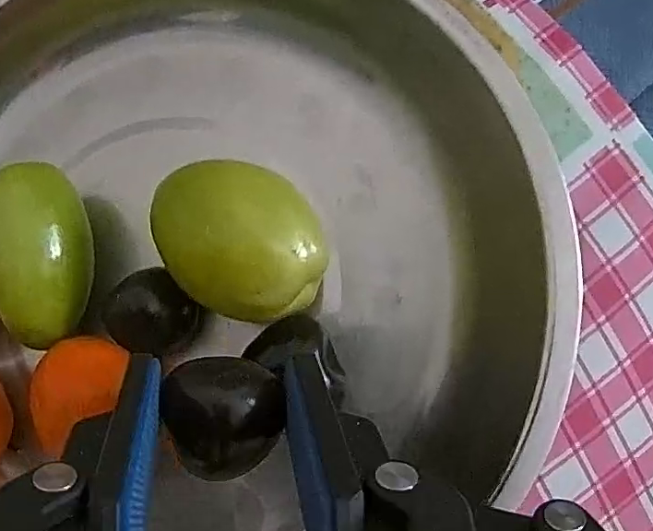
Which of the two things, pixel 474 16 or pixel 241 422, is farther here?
pixel 474 16

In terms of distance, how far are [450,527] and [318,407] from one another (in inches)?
1.44

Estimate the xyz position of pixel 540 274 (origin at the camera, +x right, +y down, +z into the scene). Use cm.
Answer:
(5.2, 0.3, 12.9)

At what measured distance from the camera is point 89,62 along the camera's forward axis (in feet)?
0.585

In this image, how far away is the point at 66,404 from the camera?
130 millimetres

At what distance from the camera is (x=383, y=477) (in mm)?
84

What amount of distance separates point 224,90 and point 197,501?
13.0 centimetres

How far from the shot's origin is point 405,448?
15.1 centimetres

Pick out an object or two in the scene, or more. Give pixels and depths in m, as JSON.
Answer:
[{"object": "dark plum", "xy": [224, 416], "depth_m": 0.112}, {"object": "round steel bowl", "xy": [496, 110], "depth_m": 0.137}]

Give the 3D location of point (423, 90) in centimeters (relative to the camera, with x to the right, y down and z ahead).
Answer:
(2.9, -4.9, 15.5)

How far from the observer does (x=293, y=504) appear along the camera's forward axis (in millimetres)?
152

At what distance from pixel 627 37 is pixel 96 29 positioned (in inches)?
7.48

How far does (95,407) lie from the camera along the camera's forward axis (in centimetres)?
13.0

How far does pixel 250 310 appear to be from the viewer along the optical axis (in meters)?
0.139

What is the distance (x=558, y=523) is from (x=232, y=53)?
0.162 meters

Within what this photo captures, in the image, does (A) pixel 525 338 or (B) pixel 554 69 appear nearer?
(A) pixel 525 338

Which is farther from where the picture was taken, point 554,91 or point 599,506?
point 554,91

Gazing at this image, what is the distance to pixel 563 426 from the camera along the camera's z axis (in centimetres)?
15.0
